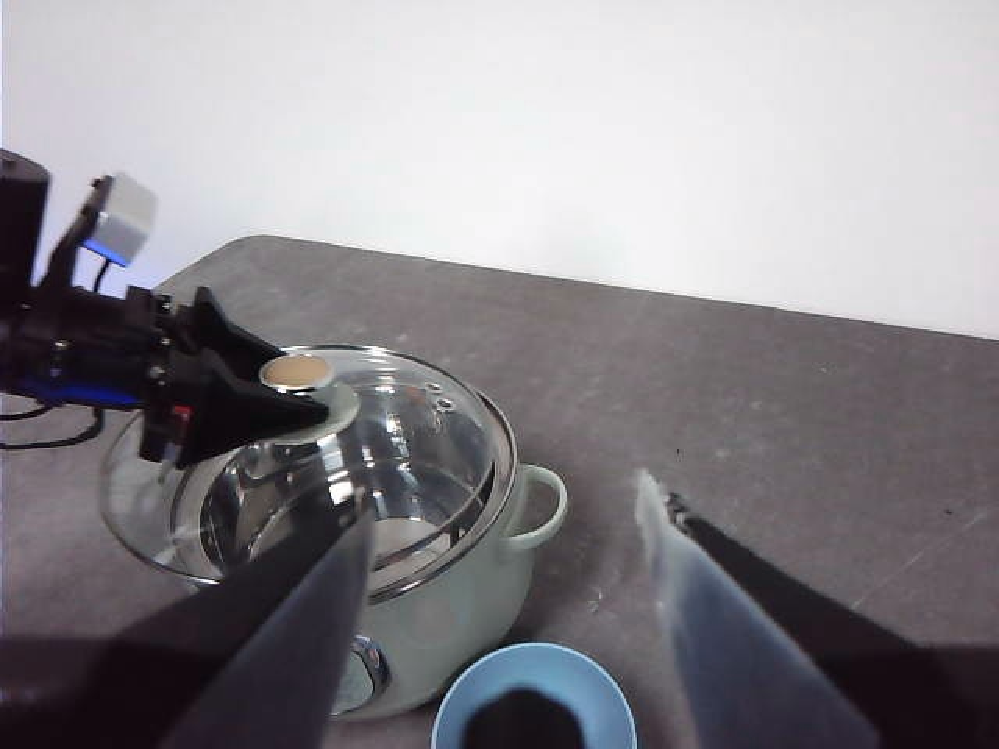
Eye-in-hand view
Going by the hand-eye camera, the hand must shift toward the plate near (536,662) down.
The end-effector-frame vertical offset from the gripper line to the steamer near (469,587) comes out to twenty-one centimetres down.
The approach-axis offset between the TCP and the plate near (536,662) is twenty-four centimetres.
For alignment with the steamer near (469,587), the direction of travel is left.
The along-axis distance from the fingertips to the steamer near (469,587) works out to twenty-four centimetres.
